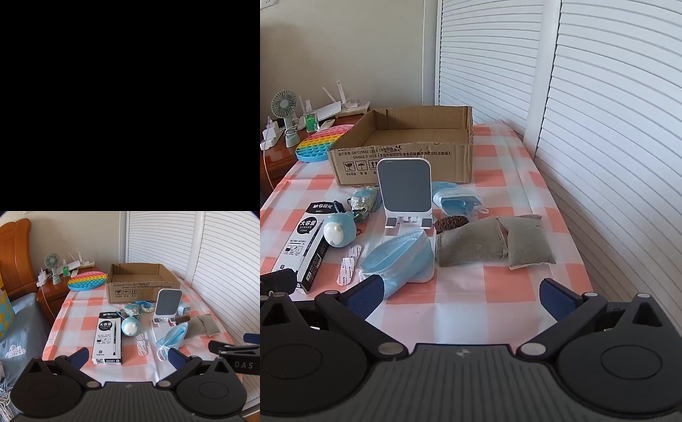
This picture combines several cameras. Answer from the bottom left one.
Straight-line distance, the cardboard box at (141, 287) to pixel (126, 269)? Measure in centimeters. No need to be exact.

Close to 25 centimeters.

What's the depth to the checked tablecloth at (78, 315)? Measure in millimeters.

The camera is 372 millimeters from the checked tablecloth at (78, 315).

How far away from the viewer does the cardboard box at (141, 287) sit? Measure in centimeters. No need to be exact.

About 38 centimeters.

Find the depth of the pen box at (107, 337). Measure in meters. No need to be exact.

Close to 0.28 meters.

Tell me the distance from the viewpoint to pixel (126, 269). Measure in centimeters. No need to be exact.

The camera is 57 centimeters from pixel (126, 269).

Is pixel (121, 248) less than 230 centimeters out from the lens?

yes

